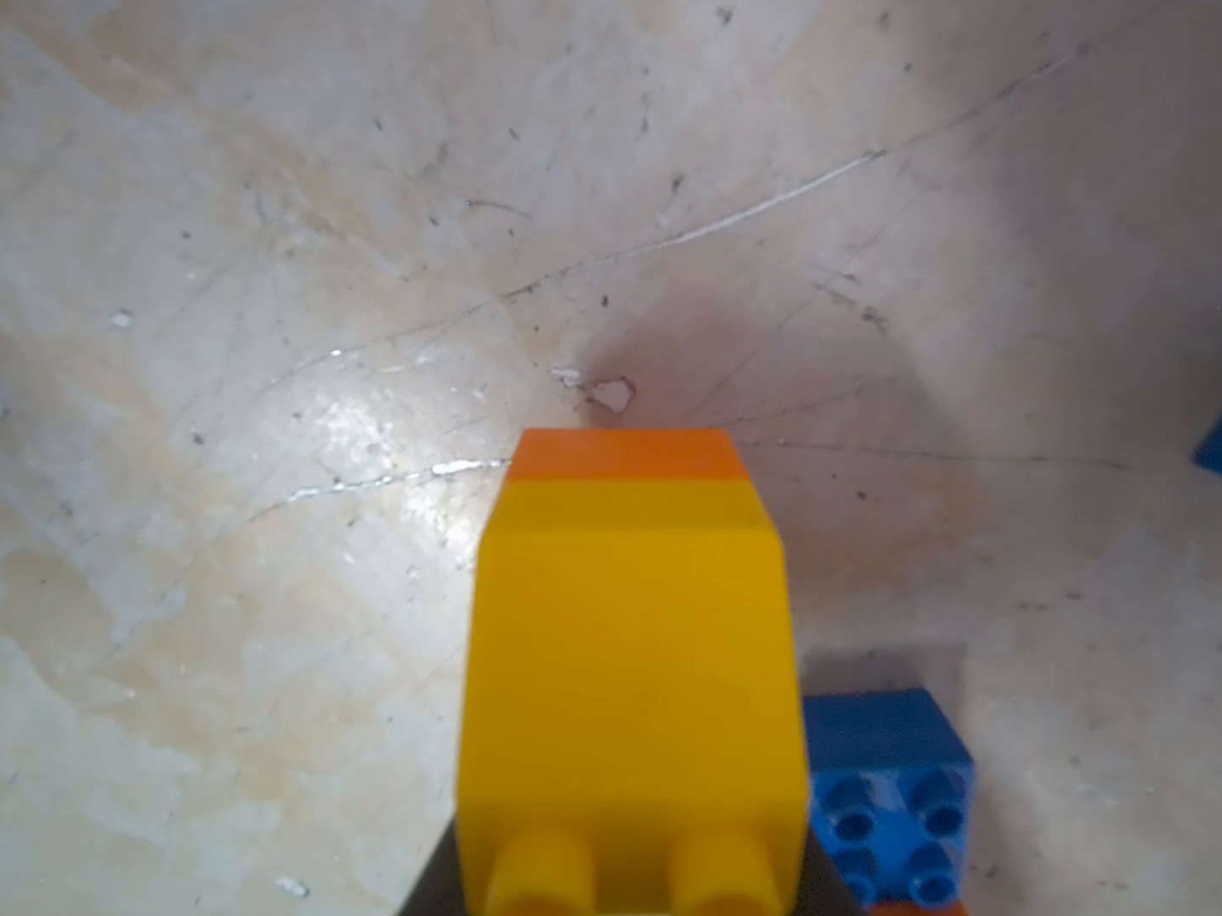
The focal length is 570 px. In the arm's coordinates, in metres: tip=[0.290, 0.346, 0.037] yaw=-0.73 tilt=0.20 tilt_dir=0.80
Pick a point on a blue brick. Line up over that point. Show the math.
Blue brick: at (889, 759)
Where the gripper would land: (620, 671)
Error right in the image ~ 0.051 m
Error up in the image ~ -0.006 m
Image right, in the arm's axes = (cos(yaw), sin(yaw)) = (cos(-0.73), sin(-0.73)) = (0.745, -0.667)
Image up, in the arm's axes = (-sin(yaw), cos(yaw)) = (0.667, 0.745)
Move = error right * image right + error up * image up = 0.051 * (0.745, -0.667) + (-0.006) * (0.667, 0.745) = (0.034, -0.038) m
Target = tip + move = (0.290, 0.346) + (0.034, -0.038) = (0.324, 0.308) m
Distance to move = sqrt(0.034**2 + (-0.038)**2) = 0.051 m
Lined up before the move (within 0.02 m)? 0.051 >= 0.02, so no
